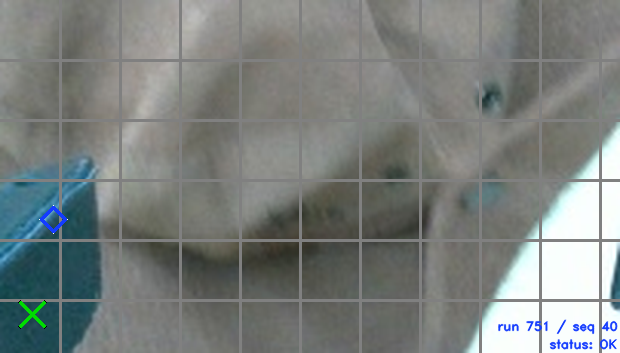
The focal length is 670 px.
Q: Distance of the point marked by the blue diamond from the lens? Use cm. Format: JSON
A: {"estimate_cm": 7.9}
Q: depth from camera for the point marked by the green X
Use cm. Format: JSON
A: {"estimate_cm": 7.5}
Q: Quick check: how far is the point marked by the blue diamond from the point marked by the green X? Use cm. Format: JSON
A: {"estimate_cm": 1.1}
